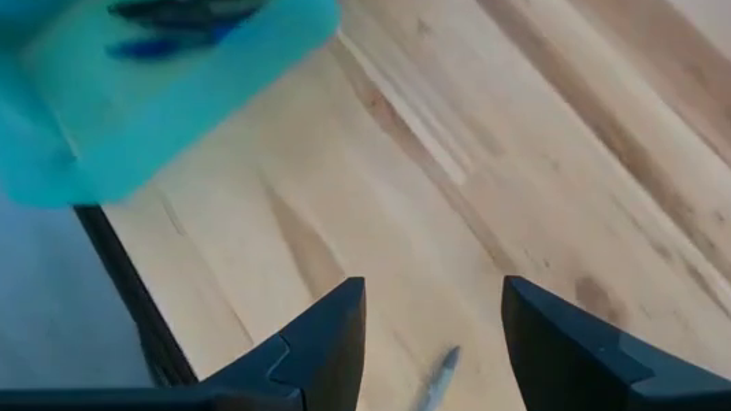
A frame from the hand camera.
- sensor-to-point (x=8, y=184) distance: 30 cm.
- point (x=607, y=144) distance to camera: 27 cm.
- depth at point (x=315, y=354): 7 cm.
